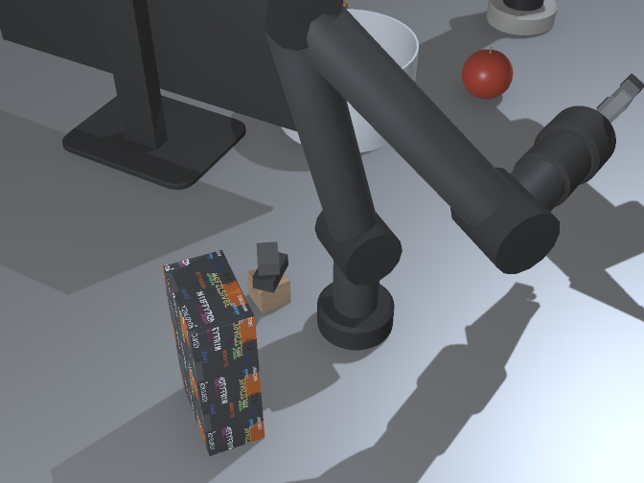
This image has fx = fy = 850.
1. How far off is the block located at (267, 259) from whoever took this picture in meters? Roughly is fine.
The camera is separated from the block located at (267, 259) by 0.92 m.
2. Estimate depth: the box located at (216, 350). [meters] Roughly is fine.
The depth of the box located at (216, 350) is 0.72 m.
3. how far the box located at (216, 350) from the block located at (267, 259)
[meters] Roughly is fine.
The distance separating the box located at (216, 350) and the block located at (267, 259) is roughly 0.21 m.
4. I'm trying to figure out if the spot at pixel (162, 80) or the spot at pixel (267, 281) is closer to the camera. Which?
In the comparison between the spot at pixel (162, 80) and the spot at pixel (267, 281), the closer to the camera is the spot at pixel (267, 281).
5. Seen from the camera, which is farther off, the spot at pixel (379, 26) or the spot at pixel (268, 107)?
Of the spot at pixel (379, 26) and the spot at pixel (268, 107), the more distant from the viewpoint is the spot at pixel (379, 26).
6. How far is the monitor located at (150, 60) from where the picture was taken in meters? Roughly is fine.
The range from the camera to the monitor located at (150, 60) is 1.09 m.
